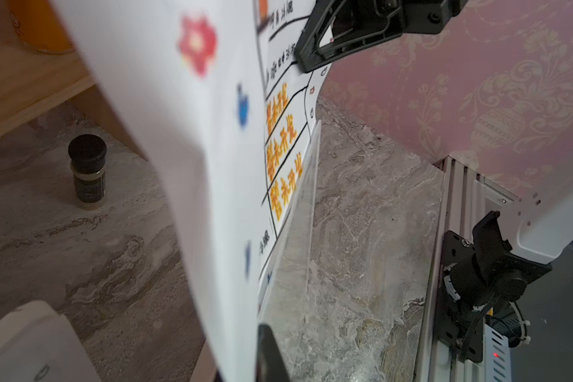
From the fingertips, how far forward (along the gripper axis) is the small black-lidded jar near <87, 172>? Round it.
11 in
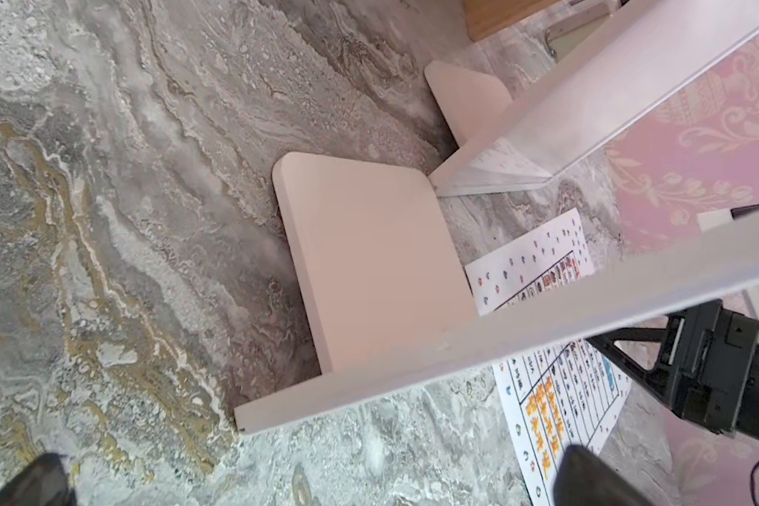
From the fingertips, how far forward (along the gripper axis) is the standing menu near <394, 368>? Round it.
2 in
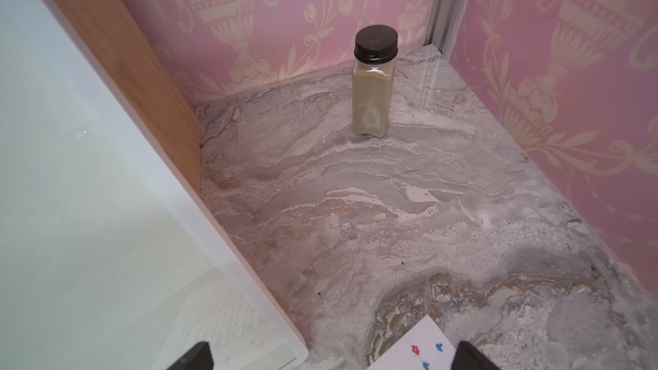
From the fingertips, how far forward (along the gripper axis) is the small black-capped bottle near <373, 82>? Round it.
9 in
